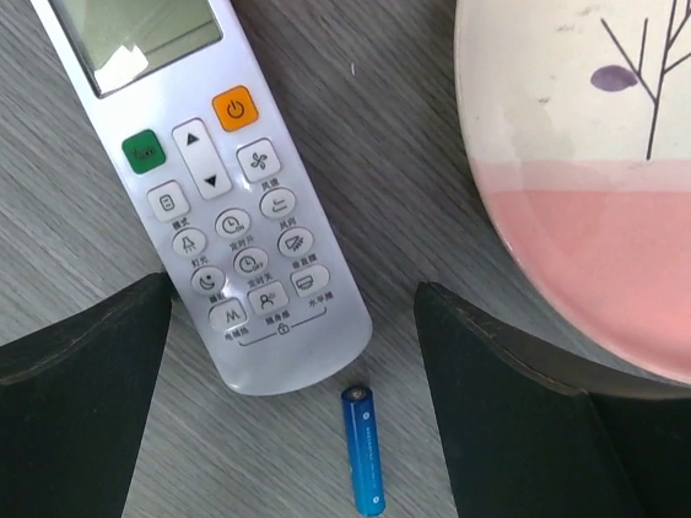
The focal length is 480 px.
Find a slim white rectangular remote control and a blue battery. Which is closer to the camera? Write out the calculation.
Slim white rectangular remote control: at (135, 12), depth ≈ 11.8 cm
Blue battery: at (356, 399), depth ≈ 15.1 cm
Compare the depths: 11.8 < 15.1
Answer: slim white rectangular remote control
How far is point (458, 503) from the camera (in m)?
0.109
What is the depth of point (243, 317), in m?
0.130
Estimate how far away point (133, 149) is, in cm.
12.3
